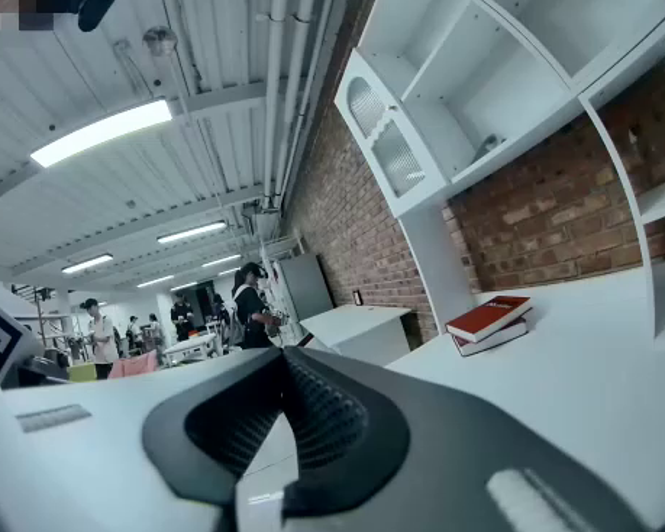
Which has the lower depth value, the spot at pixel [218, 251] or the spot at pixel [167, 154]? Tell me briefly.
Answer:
Closer: the spot at pixel [167, 154]
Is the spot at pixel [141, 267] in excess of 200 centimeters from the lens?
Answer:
Yes.
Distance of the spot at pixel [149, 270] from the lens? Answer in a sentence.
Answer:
The spot at pixel [149, 270] sits about 329 centimeters away.
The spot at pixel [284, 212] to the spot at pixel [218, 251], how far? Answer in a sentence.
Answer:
That's roughly 147 centimeters.
